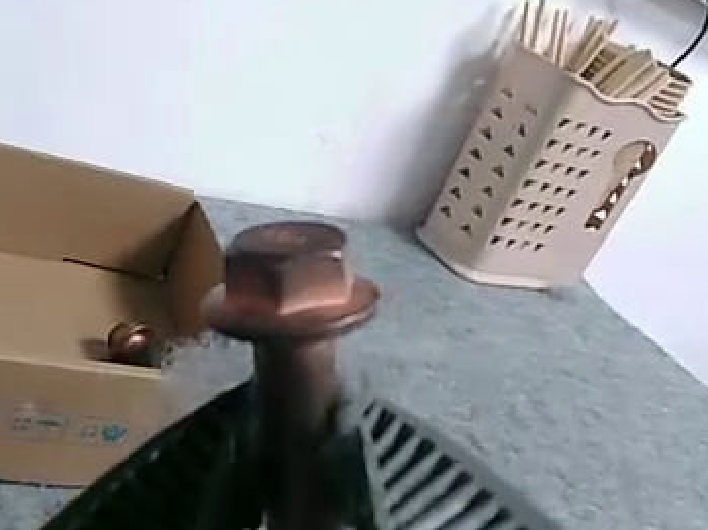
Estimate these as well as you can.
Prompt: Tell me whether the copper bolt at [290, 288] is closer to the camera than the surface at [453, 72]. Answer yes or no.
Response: Yes

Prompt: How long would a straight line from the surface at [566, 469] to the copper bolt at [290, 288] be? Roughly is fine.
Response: 0.40 m

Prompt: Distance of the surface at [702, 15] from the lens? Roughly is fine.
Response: 0.79 m

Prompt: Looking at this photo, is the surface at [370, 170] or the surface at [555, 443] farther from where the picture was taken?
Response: The surface at [370, 170]

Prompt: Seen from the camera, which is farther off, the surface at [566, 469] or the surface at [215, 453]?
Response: The surface at [566, 469]

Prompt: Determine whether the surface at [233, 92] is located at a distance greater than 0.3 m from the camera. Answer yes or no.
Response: Yes

